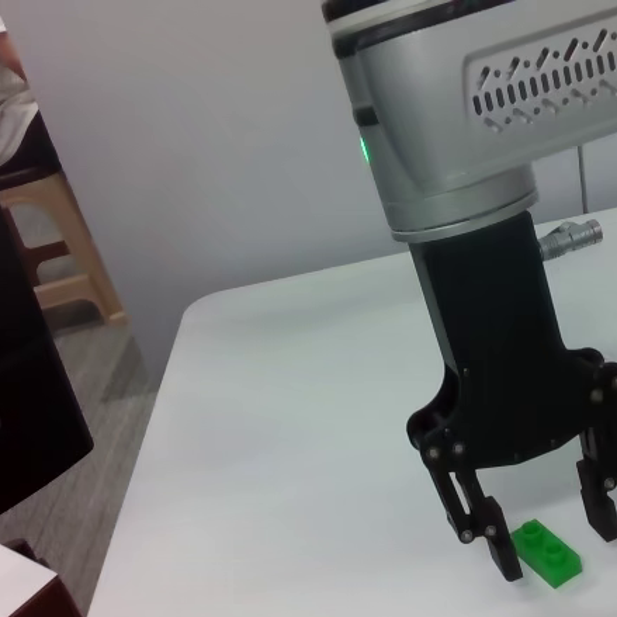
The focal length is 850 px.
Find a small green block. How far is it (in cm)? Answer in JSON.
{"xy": [541, 548], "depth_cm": 37.0}
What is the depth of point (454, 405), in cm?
31.6
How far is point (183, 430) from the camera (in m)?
0.51
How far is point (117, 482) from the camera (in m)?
1.73
